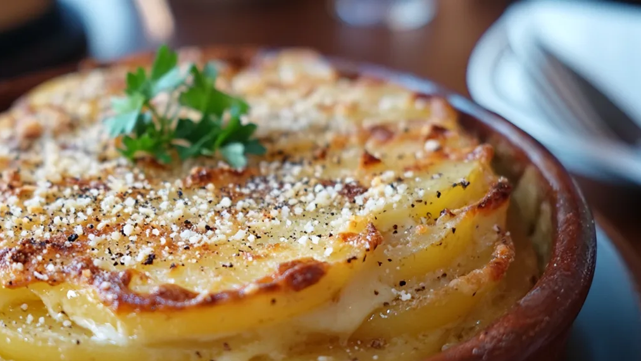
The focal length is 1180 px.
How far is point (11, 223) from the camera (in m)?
0.26
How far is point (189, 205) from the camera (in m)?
0.26
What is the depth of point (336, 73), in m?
0.33
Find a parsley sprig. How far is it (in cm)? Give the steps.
Pixel: (176, 128)
Opposite edges: (114, 99), (263, 147)
Size in the image = sqrt((263 - 114)^2 + (147 - 99)^2) = 157 px
Real size: about 3.8 cm
Depth = focal length * real size / size in the image = 1180 * 3.8 / 157 = 28.6 cm
